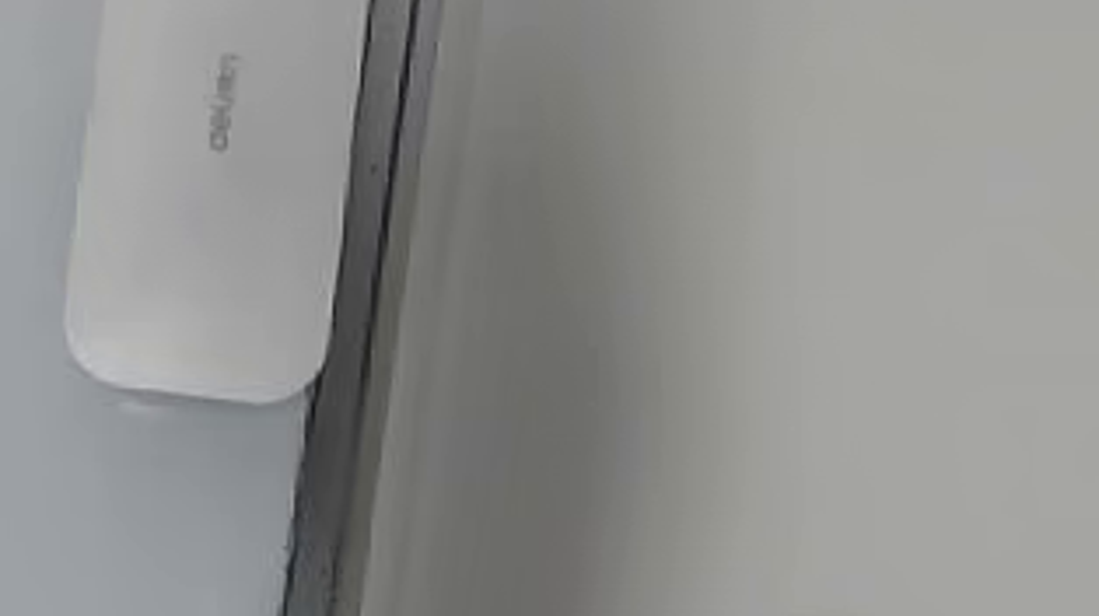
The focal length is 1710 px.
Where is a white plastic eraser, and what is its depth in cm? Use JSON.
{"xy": [218, 162], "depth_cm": 42.1}
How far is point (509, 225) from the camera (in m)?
0.436
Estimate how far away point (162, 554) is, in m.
0.413
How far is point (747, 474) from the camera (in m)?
0.428
